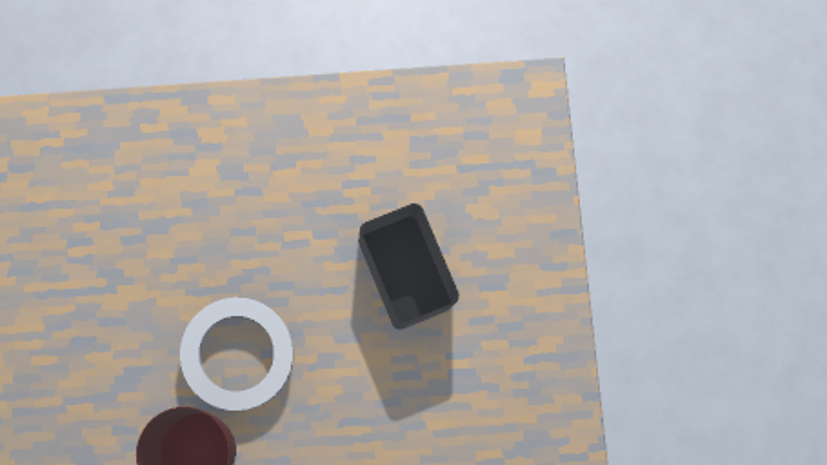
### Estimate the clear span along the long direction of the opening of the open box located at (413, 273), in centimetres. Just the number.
10.4

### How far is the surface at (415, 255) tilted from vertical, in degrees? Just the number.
90

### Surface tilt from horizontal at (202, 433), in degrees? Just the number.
0

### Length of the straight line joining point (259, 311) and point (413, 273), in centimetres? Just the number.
16.5

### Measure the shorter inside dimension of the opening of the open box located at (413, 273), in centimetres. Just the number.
6.3

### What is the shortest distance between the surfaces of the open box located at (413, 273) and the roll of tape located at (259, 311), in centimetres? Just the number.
10.2

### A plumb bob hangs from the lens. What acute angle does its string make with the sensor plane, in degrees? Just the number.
80

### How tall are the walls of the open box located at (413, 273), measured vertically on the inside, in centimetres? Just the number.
6.3

